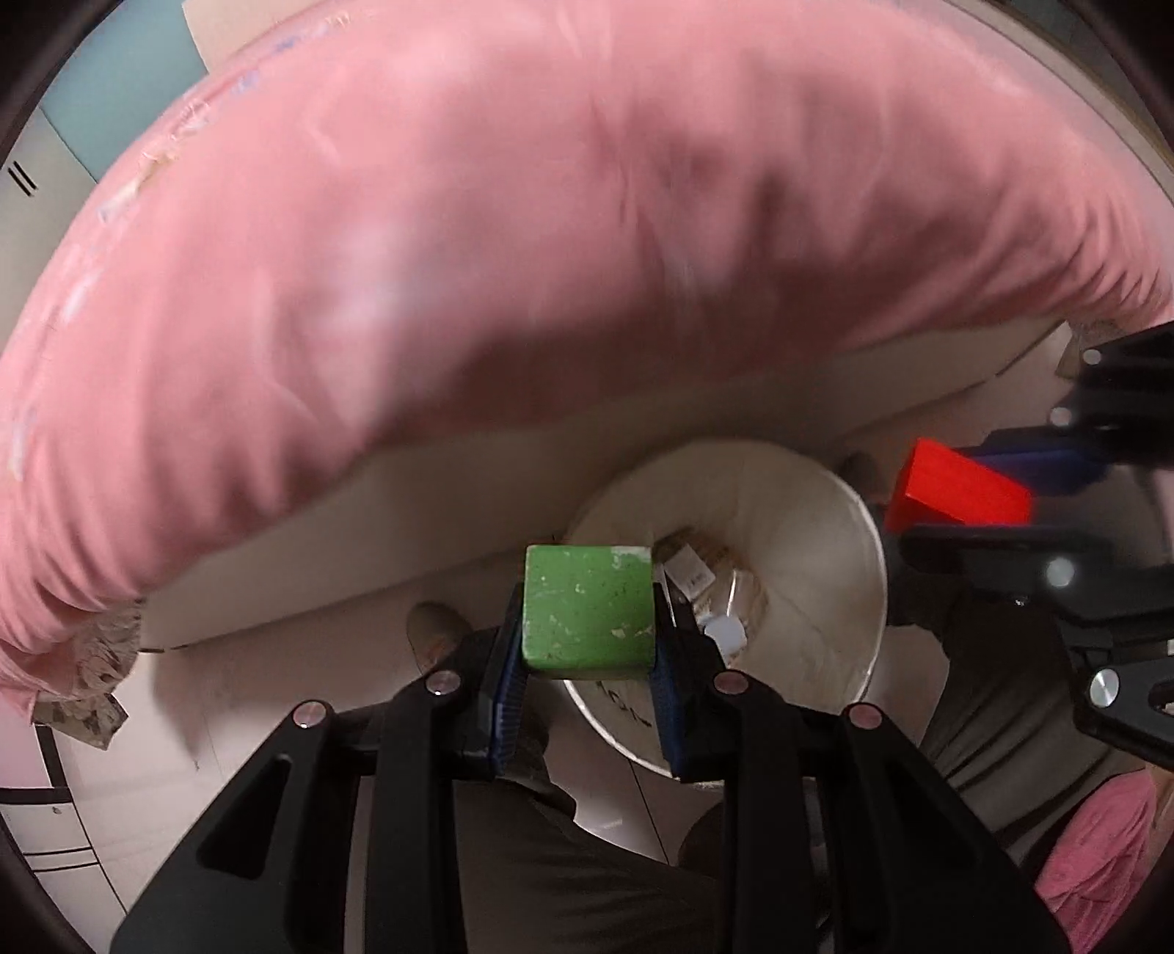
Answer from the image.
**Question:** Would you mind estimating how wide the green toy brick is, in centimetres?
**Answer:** 2.9 cm

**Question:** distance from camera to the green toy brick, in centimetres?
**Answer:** 9.7 cm

